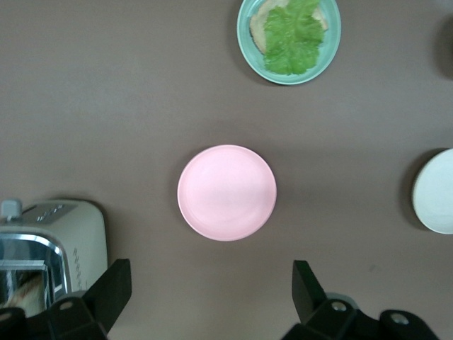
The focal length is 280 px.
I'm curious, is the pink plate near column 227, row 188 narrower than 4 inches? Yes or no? No
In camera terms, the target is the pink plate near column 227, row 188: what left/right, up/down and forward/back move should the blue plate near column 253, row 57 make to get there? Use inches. left 2.0; down 9.9; forward 2.0
